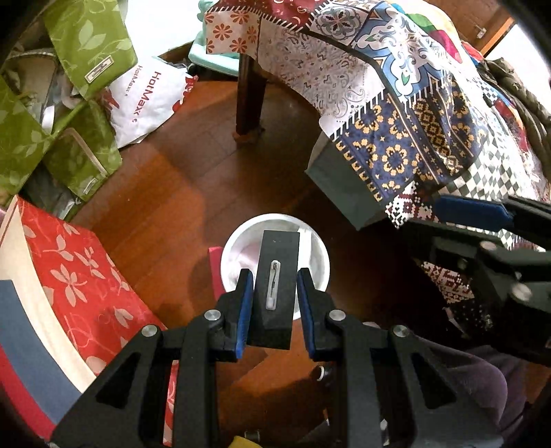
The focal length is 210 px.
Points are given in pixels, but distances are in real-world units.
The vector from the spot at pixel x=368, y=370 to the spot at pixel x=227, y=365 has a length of 537 mm.
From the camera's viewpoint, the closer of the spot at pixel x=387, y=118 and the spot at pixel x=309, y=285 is the spot at pixel x=309, y=285.
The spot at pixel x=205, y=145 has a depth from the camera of 590 mm.
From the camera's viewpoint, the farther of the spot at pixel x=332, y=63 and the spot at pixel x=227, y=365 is the spot at pixel x=227, y=365.
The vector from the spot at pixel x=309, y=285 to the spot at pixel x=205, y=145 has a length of 601 mm.
